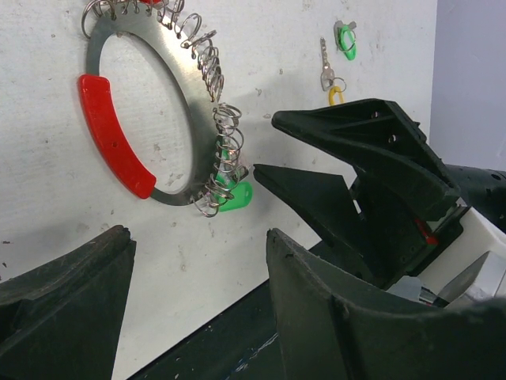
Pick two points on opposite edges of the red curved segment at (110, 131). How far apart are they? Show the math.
Actual span ≈ 8.1 cm
Endpoints: (83, 74), (143, 198)
Apparent span = √((143 - 83)² + (198 - 74)²) = 138 px
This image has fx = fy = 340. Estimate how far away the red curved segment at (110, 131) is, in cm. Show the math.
Depth = focal length · actual span / apparent span = 340 · 8.1 / 138 = 20.0 cm
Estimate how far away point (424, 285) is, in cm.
20.8
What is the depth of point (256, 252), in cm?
32.1
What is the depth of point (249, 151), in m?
0.295
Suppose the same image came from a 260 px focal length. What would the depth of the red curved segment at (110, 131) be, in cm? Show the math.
Depth = focal length · actual span / apparent span = 260 · 8.1 / 138 = 15.3 cm
